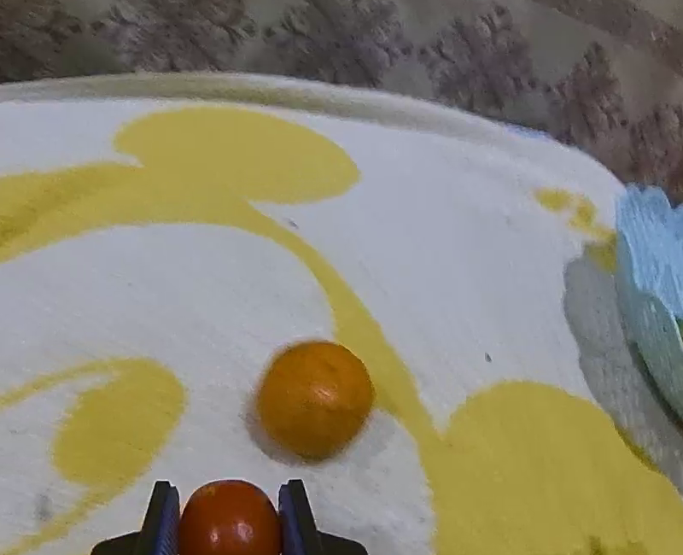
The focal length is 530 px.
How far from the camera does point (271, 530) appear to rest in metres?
0.104

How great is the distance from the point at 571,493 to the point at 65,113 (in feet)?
1.212

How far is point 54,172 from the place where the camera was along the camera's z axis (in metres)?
0.252

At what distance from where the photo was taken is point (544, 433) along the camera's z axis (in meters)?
0.209

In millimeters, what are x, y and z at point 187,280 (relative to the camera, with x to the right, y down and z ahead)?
(-66, 1, 220)

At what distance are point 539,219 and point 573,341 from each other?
0.108 m

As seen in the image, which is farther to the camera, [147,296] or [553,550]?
[147,296]

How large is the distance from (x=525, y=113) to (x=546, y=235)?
30.2 centimetres

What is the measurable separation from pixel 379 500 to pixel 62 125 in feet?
0.971

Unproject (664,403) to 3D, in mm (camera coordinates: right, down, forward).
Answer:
(181, 58, 242)

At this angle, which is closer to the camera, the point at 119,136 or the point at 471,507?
the point at 471,507

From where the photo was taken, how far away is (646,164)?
0.533 metres

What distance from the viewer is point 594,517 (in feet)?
0.597

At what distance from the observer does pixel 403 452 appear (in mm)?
185

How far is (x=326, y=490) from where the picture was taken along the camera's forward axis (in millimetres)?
165

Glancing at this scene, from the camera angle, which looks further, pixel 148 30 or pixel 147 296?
pixel 148 30

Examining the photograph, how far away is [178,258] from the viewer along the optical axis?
22.9 cm

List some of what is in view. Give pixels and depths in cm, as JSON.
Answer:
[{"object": "small red tomato", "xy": [230, 534], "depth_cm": 9.8}, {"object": "orange", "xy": [314, 398], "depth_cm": 16.0}]
